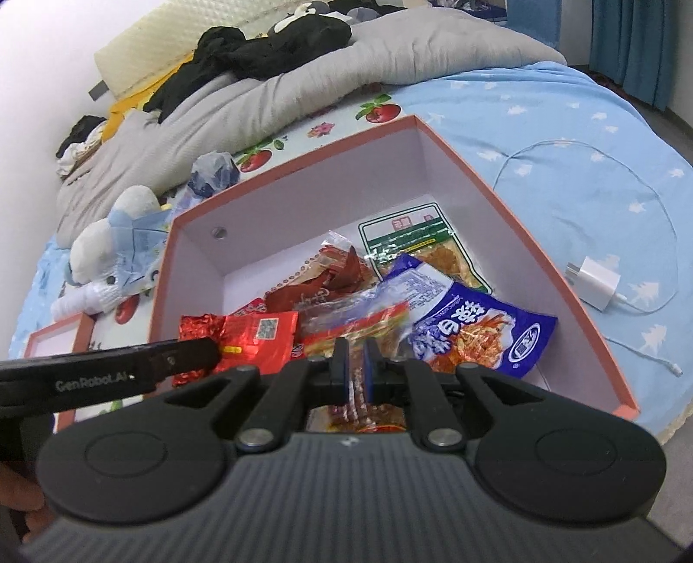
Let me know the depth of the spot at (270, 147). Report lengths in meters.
Close to 0.601 meters.
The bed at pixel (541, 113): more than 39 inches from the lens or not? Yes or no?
no
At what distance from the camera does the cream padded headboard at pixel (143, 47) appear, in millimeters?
I'd say 1245 millimeters.
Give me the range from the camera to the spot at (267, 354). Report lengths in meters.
About 0.185 meters from the camera.
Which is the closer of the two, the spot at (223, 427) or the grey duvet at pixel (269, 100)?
It's the spot at (223, 427).
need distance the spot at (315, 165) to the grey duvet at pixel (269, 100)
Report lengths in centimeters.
Straight line: 37.4 centimeters.
